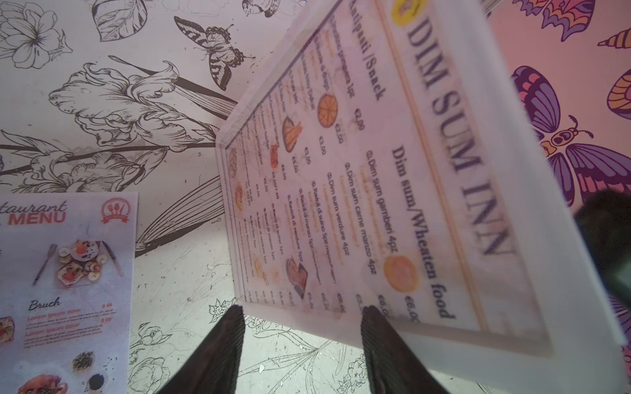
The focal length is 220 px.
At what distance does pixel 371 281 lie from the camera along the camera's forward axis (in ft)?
0.33

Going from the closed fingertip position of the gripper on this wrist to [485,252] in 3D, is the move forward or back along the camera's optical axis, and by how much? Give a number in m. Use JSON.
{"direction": "back", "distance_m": 0.028}

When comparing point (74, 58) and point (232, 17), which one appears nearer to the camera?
point (74, 58)

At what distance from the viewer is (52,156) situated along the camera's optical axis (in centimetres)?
18.5

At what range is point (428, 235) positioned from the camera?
0.08m

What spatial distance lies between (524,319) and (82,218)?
0.28 meters

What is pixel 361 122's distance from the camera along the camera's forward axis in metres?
0.10

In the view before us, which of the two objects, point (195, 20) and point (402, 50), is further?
point (195, 20)

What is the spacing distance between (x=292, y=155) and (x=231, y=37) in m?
0.23

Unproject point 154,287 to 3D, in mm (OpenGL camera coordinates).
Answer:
(-130, -77, -192)

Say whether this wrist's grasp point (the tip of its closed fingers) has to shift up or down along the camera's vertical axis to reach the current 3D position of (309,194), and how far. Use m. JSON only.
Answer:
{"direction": "up", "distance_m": 0.049}

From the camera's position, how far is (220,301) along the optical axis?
0.684ft

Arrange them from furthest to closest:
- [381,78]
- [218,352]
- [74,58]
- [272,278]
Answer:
[74,58] > [272,278] > [381,78] > [218,352]

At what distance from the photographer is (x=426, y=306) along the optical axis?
8.4 centimetres

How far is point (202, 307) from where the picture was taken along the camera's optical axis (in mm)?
202

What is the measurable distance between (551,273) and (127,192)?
0.27 m

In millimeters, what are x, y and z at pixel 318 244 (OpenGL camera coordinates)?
(8, -27, -126)

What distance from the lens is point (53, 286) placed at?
168 mm

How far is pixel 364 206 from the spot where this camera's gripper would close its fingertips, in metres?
0.05

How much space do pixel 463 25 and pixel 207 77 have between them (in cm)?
25.9

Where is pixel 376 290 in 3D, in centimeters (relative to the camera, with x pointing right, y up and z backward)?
(3.2, -4.1, -9.9)

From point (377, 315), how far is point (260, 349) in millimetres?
175

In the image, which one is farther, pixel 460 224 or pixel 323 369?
pixel 323 369

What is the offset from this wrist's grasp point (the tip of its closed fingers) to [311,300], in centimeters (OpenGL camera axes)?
(0.4, -1.0, -3.7)

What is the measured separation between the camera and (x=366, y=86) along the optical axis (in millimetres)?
98

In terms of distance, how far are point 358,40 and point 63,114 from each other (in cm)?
25.6

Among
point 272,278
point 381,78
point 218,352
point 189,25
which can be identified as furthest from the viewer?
point 189,25
